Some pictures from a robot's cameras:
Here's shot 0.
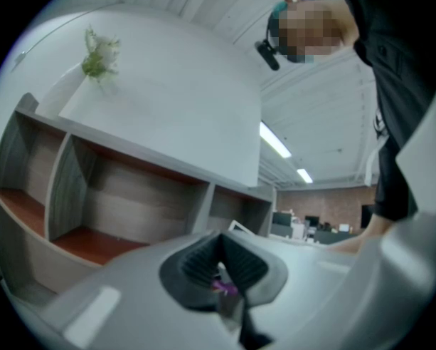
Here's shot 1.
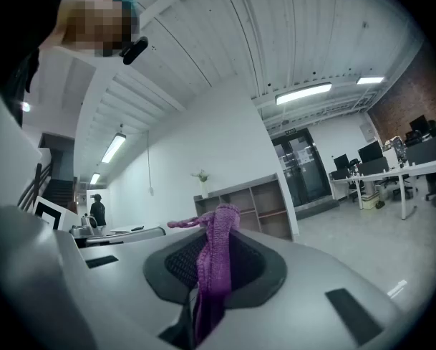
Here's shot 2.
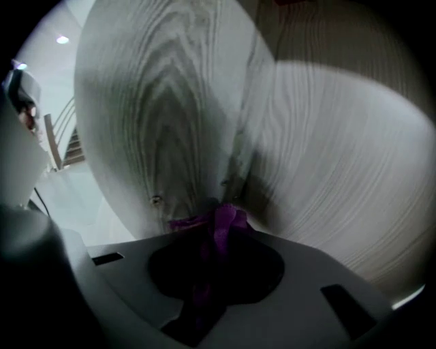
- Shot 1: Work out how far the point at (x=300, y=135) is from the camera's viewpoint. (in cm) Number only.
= 300.4
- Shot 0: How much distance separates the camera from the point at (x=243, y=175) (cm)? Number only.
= 48.1
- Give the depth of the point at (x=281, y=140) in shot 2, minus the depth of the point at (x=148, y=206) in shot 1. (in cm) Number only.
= -159.2
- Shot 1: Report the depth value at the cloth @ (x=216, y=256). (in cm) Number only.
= 8.7
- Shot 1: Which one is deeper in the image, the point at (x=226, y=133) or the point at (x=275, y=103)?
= point at (x=275, y=103)
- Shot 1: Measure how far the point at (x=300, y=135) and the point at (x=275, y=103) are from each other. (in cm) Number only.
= 241.8
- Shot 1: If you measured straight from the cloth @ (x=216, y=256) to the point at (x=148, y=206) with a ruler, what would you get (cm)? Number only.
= 205.0
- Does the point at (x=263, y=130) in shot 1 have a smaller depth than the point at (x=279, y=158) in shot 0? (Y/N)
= Y
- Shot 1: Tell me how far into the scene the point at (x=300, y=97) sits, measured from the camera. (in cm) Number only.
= 130.6
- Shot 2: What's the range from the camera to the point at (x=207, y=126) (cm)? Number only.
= 6.3
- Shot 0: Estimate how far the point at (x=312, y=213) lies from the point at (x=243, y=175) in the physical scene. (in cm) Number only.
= 497.9
